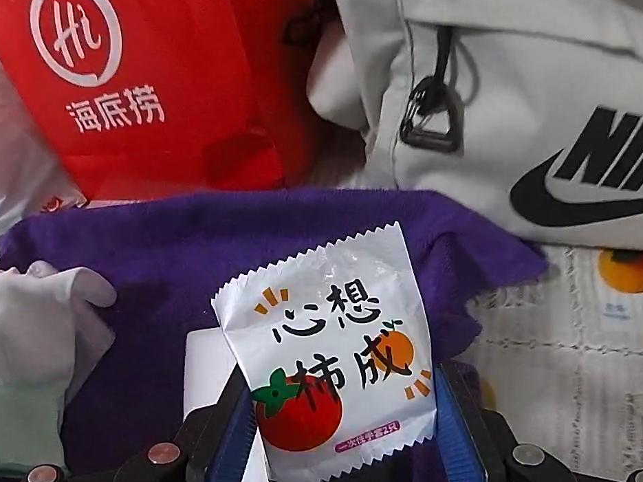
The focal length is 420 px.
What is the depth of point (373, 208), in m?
0.229
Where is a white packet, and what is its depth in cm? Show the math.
Pixel: (331, 334)
Endpoints: (302, 253), (370, 463)
Apparent size = sqrt((370 - 302)^2 + (463 - 253)^2) = 221 px
Physical size ≈ 6.0 cm
Depth = focal length * physical size / apparent size = 420 * 6.0 / 221 = 11.4 cm
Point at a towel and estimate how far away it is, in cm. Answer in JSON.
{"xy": [201, 238], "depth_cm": 25.9}
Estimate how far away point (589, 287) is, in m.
0.213
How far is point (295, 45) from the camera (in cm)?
24.3
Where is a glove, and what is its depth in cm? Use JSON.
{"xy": [29, 320], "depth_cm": 19.2}
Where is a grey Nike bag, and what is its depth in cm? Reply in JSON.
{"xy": [579, 73], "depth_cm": 15.4}
